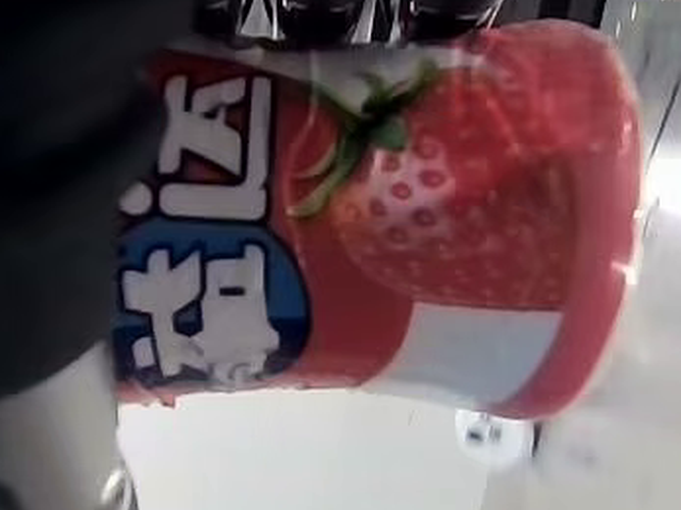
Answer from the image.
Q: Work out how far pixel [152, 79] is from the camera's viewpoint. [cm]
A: Roughly 7.9 centimeters.
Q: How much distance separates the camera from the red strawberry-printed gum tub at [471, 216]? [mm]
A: Close to 89 millimeters.
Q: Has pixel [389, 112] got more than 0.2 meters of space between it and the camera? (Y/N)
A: N.
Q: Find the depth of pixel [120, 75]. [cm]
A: About 5.5 centimeters.
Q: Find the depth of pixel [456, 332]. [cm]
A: That's 9.3 centimeters.
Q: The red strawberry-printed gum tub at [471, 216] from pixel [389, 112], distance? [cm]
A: approx 1.9 centimeters
